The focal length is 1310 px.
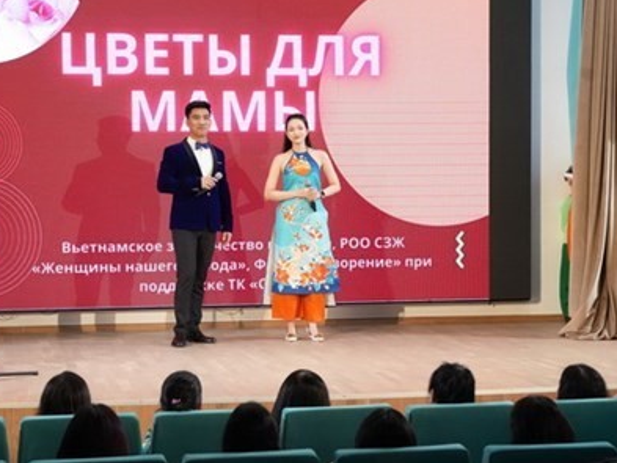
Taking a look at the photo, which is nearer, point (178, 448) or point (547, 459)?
point (547, 459)

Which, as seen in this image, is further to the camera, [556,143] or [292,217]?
[556,143]

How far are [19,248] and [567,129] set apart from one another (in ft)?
13.3

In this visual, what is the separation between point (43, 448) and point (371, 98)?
5432 mm

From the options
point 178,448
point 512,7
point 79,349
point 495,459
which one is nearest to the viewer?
point 495,459

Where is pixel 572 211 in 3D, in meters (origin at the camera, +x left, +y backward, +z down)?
(-1.76, -8.87, -0.14)

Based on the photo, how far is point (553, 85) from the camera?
9.65 m

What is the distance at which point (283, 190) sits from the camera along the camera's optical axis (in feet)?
27.0

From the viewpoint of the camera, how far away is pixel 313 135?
9.14m

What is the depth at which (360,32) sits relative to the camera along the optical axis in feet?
29.9

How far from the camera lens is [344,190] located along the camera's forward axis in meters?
9.21

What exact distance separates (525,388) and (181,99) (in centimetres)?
356

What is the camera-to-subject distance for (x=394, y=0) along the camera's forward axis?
30.1 feet

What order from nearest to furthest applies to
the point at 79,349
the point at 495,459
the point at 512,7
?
the point at 495,459, the point at 79,349, the point at 512,7

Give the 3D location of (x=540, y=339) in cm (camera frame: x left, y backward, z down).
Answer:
(-150, -855, 70)

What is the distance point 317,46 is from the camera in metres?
9.06

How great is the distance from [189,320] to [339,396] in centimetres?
229

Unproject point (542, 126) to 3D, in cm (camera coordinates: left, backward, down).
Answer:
(-170, -966, -77)

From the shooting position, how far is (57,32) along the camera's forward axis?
339 inches

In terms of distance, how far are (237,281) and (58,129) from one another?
62.9 inches

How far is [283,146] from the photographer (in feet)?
28.0

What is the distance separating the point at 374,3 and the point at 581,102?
1.58 m

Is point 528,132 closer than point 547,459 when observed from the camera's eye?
No
